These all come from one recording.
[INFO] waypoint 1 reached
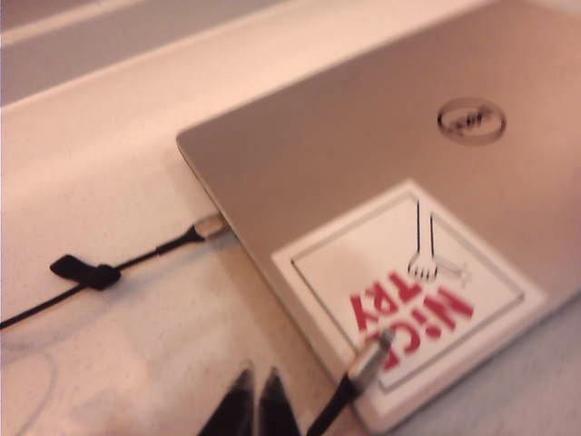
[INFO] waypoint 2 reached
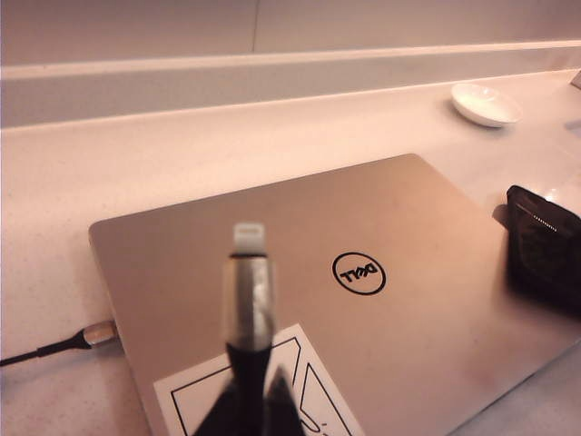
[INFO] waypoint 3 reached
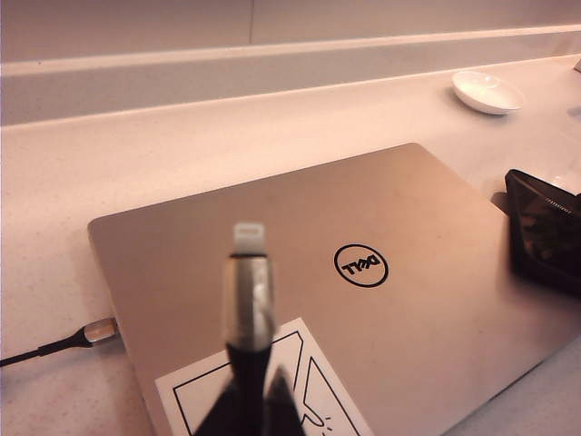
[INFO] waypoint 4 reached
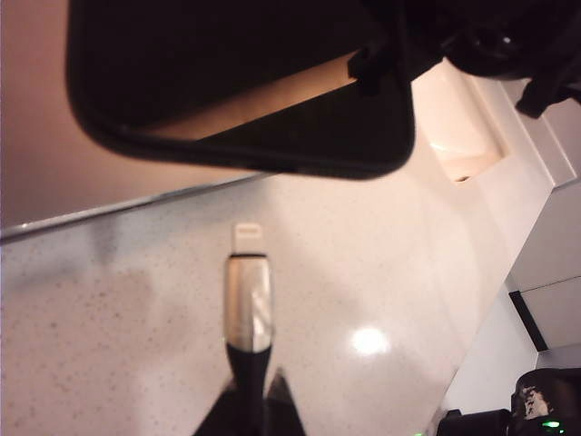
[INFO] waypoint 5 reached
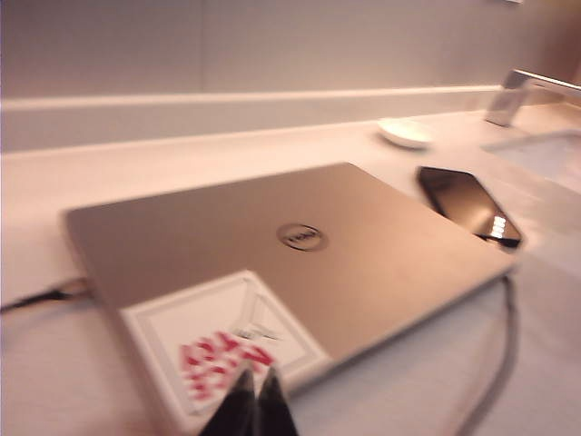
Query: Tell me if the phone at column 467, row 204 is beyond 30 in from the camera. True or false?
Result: false
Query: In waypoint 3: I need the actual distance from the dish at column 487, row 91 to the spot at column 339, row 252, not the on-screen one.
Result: around 17.0 in
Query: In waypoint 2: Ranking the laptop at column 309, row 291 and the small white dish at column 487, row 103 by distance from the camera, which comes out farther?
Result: the small white dish
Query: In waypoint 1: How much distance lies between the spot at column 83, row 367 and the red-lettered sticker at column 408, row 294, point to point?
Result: around 6.5 in
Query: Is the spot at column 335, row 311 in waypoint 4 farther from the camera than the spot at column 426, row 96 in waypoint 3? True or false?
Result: false
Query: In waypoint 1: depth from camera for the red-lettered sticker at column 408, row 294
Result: around 7.4 in
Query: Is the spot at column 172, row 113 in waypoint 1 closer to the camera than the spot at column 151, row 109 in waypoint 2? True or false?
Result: true
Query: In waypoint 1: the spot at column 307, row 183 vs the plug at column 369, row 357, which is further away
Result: the spot at column 307, row 183
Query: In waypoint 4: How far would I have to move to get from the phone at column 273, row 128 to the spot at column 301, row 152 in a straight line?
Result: around 0.3 in
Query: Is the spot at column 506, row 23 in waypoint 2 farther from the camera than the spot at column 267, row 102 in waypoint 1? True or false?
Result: true
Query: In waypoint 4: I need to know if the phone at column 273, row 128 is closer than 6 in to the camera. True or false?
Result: true
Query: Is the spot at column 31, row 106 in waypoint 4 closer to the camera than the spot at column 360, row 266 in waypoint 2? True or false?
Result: true
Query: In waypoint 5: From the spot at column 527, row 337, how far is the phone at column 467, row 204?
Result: around 7.9 in
